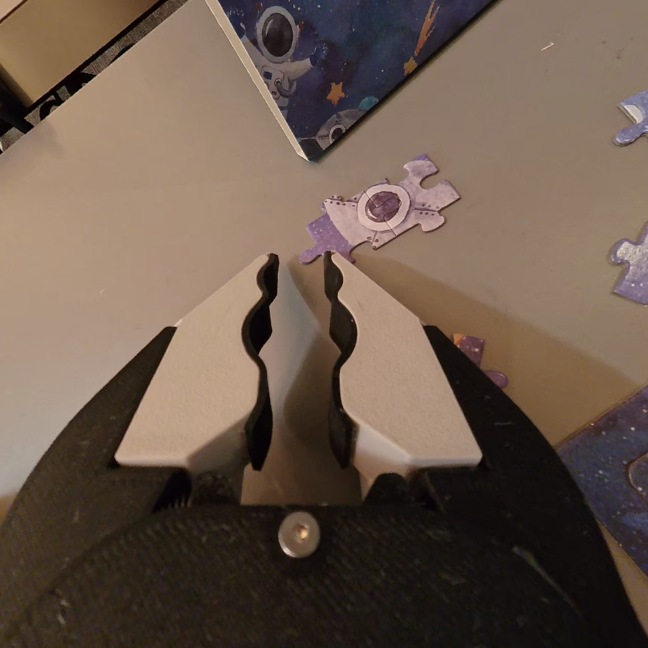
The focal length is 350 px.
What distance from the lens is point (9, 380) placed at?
6.91 inches

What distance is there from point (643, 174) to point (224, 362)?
0.555ft

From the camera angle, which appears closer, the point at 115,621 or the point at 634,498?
the point at 115,621

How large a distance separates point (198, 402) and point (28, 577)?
0.113ft

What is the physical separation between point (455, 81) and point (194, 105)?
0.137 meters

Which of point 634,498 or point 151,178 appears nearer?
point 634,498

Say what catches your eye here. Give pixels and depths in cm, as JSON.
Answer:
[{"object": "grey table", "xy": [93, 242], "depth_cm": 18.0}]

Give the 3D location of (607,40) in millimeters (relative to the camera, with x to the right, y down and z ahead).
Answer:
(120, -122, 146)

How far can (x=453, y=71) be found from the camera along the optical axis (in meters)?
0.157

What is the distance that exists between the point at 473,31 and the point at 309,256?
132 mm

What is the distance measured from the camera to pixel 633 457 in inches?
4.90

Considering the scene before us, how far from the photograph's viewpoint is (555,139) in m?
0.144

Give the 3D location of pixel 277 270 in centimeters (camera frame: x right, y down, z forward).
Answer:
(-2.2, -2.5, 15.4)

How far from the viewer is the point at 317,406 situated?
14.6cm

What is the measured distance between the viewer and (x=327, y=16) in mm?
123

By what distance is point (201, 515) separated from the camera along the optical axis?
0.054 meters

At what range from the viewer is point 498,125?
15.0 centimetres

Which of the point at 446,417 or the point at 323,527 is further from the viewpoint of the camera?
the point at 446,417
